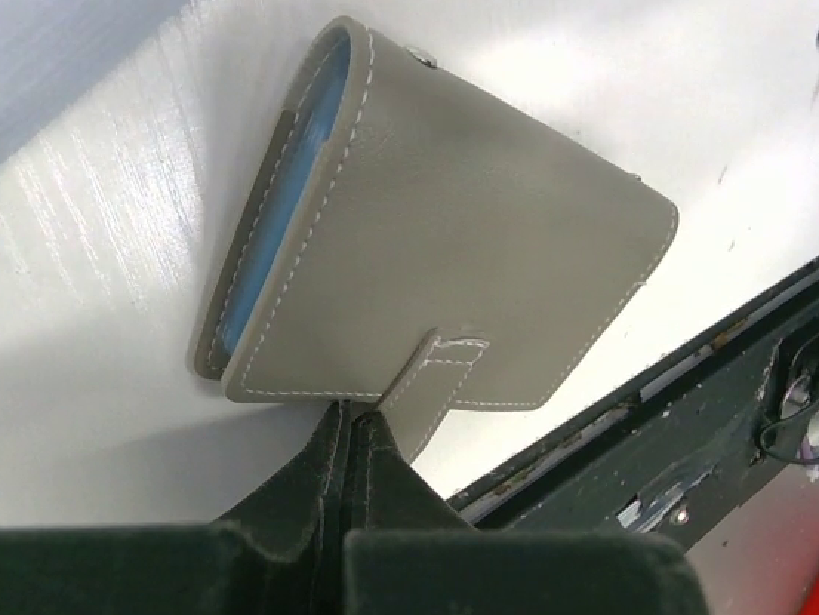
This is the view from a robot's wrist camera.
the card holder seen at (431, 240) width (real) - 7.0cm
